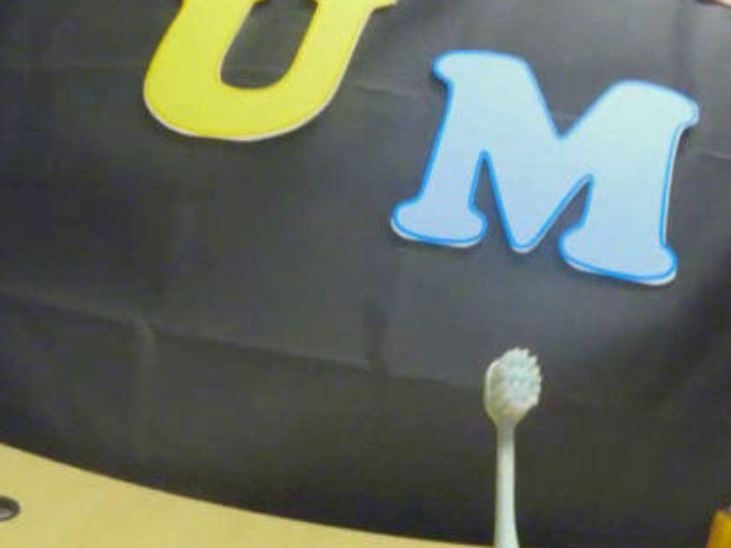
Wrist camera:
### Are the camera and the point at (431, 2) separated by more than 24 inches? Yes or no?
yes

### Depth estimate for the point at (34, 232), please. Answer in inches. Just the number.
33.7

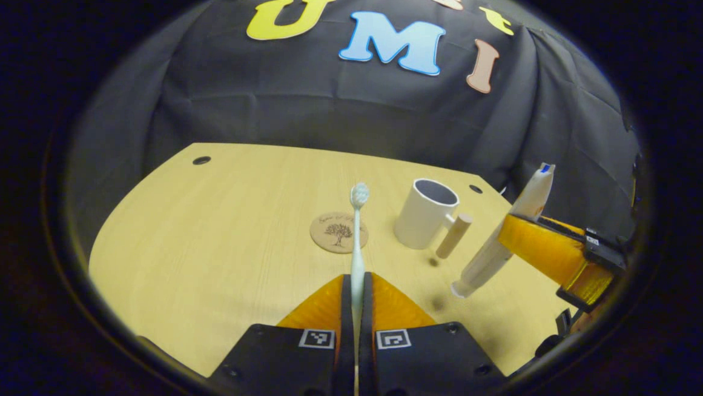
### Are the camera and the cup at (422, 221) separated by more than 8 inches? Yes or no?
yes

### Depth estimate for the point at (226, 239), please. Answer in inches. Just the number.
10.0

